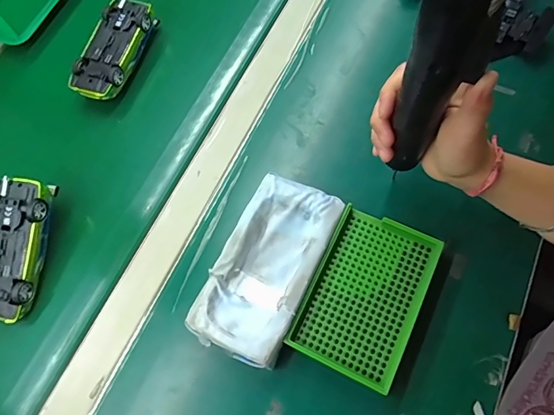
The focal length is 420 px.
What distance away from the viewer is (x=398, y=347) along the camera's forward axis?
0.347 m

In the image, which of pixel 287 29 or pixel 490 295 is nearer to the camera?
pixel 490 295

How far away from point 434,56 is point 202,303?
0.254m

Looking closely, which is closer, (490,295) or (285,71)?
(490,295)

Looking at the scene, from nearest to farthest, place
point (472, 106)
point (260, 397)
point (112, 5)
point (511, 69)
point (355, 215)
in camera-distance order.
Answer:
point (472, 106), point (260, 397), point (355, 215), point (511, 69), point (112, 5)

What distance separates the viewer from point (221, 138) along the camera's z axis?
452mm

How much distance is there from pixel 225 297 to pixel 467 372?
0.212 metres

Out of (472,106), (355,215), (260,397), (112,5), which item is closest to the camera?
(472,106)

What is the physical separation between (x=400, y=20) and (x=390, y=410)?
0.424m

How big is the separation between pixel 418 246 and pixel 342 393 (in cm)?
14.3

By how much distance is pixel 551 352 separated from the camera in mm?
269

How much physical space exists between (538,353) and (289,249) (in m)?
0.200

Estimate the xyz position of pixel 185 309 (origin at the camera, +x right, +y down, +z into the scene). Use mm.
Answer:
(-84, 94, 384)

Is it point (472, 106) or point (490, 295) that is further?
point (490, 295)

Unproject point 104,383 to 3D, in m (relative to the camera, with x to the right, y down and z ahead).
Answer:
(-0.151, 0.153, 0.365)

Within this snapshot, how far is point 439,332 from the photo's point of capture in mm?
363

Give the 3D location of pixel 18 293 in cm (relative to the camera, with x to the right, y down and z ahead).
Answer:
(-23.6, 7.8, 38.2)

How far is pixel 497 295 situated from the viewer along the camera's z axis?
36.9 centimetres

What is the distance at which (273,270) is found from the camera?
377 millimetres

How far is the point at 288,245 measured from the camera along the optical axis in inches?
14.99

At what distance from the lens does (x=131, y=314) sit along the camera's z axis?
15.37 inches

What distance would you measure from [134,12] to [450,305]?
458mm

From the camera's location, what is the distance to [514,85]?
17.32 inches
